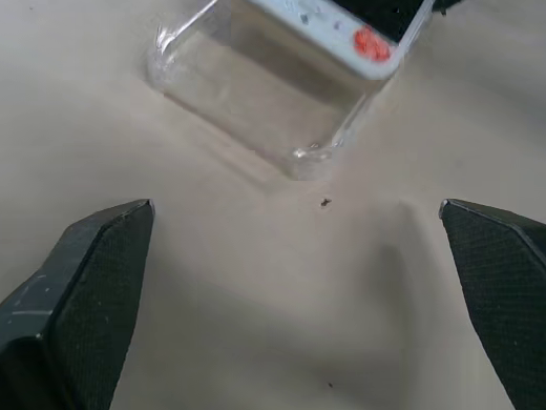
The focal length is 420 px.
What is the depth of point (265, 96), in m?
0.122
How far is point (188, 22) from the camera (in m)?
0.127
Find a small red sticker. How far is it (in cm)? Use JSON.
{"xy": [371, 45], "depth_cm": 10.6}
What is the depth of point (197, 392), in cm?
8.8
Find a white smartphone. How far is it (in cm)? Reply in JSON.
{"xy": [359, 2], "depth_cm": 11.1}
